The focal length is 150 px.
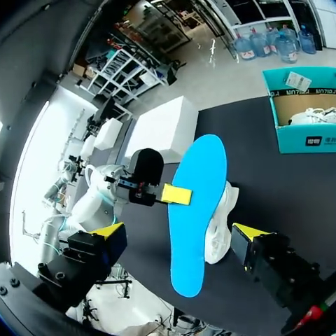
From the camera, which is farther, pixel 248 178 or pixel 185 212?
pixel 248 178

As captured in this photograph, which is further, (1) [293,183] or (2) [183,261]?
(1) [293,183]

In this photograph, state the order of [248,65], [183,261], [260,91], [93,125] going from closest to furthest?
1. [183,261]
2. [260,91]
3. [248,65]
4. [93,125]

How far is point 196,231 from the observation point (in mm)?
181

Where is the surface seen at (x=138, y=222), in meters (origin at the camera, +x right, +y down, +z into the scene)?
(-0.171, 0.304, 0.779)

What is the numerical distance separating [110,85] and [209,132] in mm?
4585

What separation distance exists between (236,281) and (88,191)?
54.4 cm

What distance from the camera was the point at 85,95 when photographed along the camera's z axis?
389.4cm

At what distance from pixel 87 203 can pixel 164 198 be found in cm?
24.8

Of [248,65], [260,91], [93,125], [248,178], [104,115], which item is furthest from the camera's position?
[93,125]

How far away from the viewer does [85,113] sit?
12.987 feet

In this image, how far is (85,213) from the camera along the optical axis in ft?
1.050

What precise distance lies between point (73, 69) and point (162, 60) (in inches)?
116.40

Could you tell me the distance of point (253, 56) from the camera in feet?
5.253

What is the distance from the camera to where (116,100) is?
4.515 meters

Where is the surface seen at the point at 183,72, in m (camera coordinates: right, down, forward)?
(0.299, -2.176, 2.827)

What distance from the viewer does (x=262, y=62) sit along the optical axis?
1443 millimetres

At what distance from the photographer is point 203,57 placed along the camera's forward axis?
8.477 feet

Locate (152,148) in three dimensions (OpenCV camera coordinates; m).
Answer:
(-0.069, -0.091, 0.667)

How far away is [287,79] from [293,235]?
56.4 cm

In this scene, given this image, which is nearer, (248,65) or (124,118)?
(248,65)

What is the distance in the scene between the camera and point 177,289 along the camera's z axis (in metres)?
0.180

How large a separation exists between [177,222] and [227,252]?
341mm
